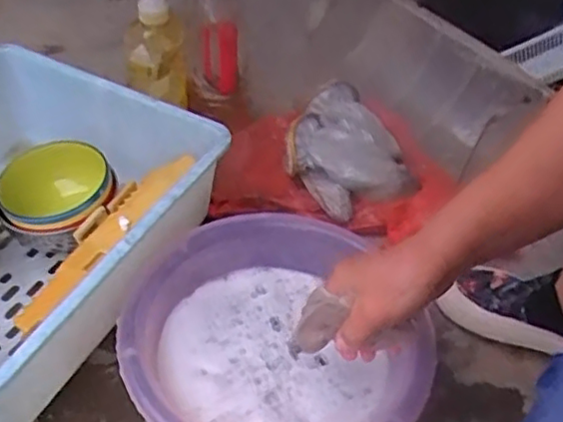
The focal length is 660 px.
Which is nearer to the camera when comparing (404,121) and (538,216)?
(538,216)

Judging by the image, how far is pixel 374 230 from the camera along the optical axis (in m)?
0.825

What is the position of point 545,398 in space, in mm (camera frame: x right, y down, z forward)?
(84, 60, 209)

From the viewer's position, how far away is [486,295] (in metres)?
0.734

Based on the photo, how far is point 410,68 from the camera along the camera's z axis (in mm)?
1022

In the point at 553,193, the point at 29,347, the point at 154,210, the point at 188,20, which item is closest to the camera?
the point at 553,193

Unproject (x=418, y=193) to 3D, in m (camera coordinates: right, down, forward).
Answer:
(0.174, -0.022, 0.838)

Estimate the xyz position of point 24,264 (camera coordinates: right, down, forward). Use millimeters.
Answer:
(-295, 62, 744)

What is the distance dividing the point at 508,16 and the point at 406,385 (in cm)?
79.3

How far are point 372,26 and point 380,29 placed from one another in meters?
0.018

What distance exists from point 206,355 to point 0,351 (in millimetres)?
210

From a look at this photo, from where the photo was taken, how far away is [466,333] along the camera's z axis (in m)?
0.745

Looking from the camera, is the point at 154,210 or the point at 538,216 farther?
the point at 154,210

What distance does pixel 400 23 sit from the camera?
3.713 ft

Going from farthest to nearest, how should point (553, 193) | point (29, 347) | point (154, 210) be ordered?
point (154, 210) → point (29, 347) → point (553, 193)

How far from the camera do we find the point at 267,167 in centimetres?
89.7

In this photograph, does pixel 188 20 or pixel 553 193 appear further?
pixel 188 20

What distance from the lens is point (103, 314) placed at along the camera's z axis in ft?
2.029

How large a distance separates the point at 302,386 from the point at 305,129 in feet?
1.217

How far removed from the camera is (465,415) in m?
0.681

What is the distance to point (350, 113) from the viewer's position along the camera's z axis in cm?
91.6

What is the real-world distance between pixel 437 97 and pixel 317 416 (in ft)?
1.794

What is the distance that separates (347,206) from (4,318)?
42.9 cm
